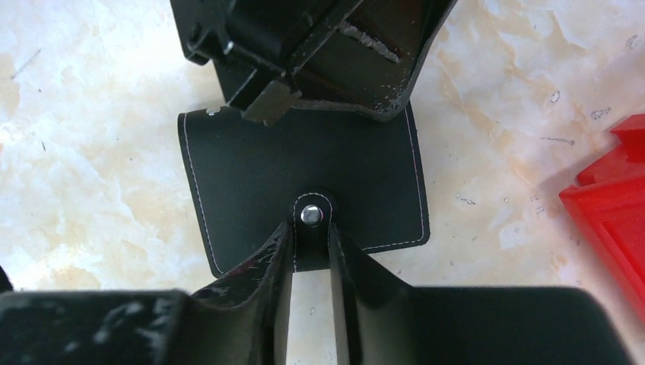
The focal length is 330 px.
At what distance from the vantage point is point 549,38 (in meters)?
0.163

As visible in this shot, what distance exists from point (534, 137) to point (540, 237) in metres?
0.053

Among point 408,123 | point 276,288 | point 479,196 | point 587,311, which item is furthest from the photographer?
point 479,196

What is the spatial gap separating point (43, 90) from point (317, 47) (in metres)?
0.161

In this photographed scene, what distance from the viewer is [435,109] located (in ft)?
0.539

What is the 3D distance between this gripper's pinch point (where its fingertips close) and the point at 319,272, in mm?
33

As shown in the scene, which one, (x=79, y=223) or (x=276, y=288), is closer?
(x=276, y=288)

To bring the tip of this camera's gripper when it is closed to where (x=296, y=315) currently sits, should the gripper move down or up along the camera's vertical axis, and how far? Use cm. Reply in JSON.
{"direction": "down", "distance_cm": 4.8}

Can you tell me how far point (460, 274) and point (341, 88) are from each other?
124 mm

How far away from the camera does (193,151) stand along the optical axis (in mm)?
146

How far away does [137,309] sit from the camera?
3.3cm

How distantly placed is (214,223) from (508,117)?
154mm

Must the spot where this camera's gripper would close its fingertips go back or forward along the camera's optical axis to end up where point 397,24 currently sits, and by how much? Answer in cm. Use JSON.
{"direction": "back", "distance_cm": 5.9}

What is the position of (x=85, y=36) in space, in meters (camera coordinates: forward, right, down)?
(0.155, -0.114, -0.071)

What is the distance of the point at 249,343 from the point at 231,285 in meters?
0.020

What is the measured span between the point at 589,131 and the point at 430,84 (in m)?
0.087

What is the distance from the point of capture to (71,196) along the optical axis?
0.162m

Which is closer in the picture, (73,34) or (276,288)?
(276,288)

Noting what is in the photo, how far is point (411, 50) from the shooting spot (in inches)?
4.15

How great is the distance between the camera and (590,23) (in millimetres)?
163

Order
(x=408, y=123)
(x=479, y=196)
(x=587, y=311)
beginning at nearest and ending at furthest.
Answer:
(x=587, y=311)
(x=408, y=123)
(x=479, y=196)

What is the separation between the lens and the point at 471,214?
6.68 inches

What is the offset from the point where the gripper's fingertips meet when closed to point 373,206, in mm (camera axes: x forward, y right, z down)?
(3, 28, -10)

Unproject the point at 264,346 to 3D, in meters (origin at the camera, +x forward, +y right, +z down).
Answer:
(0.080, -0.014, 0.039)

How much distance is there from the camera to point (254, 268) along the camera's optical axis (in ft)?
0.306

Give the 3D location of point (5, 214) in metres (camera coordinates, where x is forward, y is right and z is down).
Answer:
(0.162, -0.158, 0.015)

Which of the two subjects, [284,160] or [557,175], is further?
[557,175]
